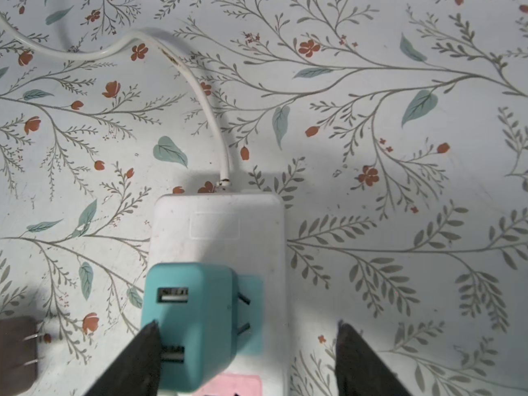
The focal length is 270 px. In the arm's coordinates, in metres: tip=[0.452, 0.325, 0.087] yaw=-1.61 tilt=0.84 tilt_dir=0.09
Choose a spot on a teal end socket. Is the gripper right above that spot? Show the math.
Teal end socket: pixel (252, 344)
Where the gripper would land: (259, 324)
Error right in the image ≈ -0.003 m
Error up in the image ≈ -0.008 m
Image right, in the arm's axes = (cos(yaw), sin(yaw)) = (cos(-1.61), sin(-1.61)) = (-0.039, -0.999)
Image up, in the arm's axes = (-sin(yaw), cos(yaw)) = (0.999, -0.039)
Move = error right × image right + error up × image up = -0.003 × (-0.039, -0.999) + (-0.008) × (0.999, -0.039) = (-0.008, 0.003) m
New position = tip + move = (0.452, 0.325) + (-0.008, 0.003) = (0.444, 0.328) m
Length of the move = √((-0.008)² + 0.003²) = 0.009 m
Lined up (within 0.02 m)? 0.009 < 0.02, so yes
